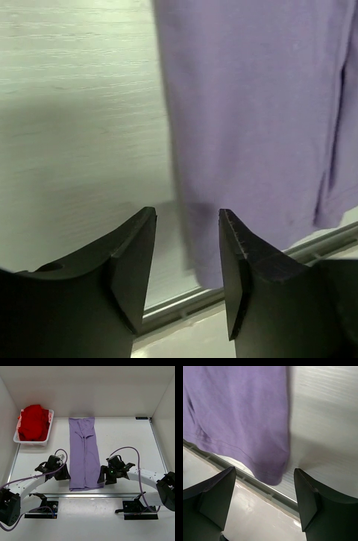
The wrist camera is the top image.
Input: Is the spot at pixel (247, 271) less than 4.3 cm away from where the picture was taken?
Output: No
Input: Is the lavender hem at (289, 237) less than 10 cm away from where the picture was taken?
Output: No
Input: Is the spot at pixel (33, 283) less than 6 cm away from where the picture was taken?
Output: Yes
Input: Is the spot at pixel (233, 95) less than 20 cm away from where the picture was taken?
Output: Yes
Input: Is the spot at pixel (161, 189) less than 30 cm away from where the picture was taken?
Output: Yes
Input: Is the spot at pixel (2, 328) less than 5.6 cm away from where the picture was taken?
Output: Yes
